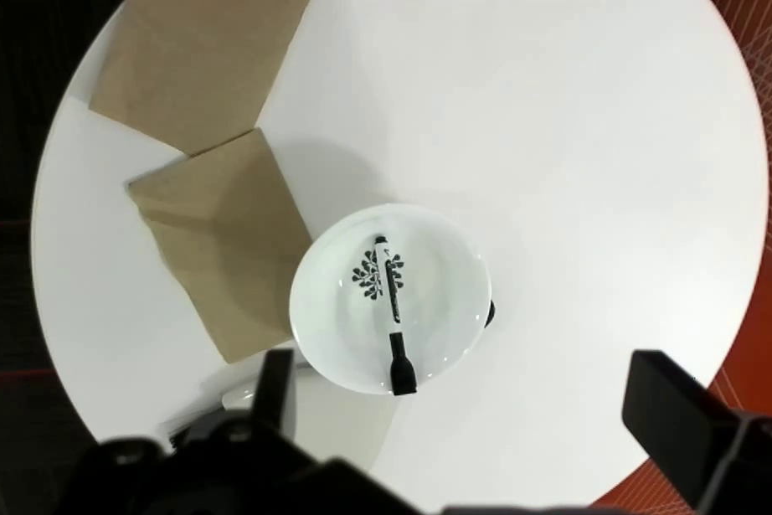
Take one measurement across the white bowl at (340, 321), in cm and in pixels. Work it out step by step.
Actual size: about 14.1 cm
Edges: (304, 356), (470, 243)
Size in pixels = sqrt((470 - 304)^2 + (356 - 243)^2) = 201 px
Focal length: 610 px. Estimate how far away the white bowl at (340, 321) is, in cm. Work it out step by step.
Depth = focal length * actual size / size in pixels = 610 * 14.1 / 201 = 42.8 cm
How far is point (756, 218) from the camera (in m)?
0.533
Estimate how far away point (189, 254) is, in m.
0.462
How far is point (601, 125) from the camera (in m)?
0.472
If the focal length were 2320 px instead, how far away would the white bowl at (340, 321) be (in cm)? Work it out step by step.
Depth = focal length * actual size / size in pixels = 2320 * 14.1 / 201 = 162.7 cm
